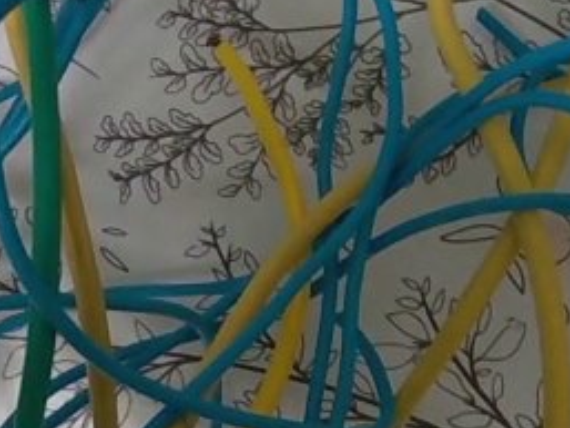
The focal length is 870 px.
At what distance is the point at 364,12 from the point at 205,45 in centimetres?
2.5

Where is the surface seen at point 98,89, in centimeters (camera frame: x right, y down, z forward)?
(-3.0, -2.0, 13.6)

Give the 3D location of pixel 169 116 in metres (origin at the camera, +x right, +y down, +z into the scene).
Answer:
(-0.018, -0.015, 0.136)

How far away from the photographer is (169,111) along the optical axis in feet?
0.45

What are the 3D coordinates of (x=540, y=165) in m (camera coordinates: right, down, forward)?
(0.036, -0.007, 0.133)

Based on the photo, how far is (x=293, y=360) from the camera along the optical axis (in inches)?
5.10

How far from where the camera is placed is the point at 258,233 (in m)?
0.14

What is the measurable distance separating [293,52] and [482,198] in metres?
0.04

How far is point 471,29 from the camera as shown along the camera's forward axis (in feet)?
0.45

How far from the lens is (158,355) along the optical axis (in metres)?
0.14

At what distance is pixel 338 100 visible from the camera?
13.5cm

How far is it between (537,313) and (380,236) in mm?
25

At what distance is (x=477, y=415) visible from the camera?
0.14 metres

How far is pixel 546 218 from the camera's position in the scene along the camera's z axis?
0.14 meters

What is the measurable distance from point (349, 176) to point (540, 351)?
39mm

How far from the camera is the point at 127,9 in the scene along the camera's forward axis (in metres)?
0.14
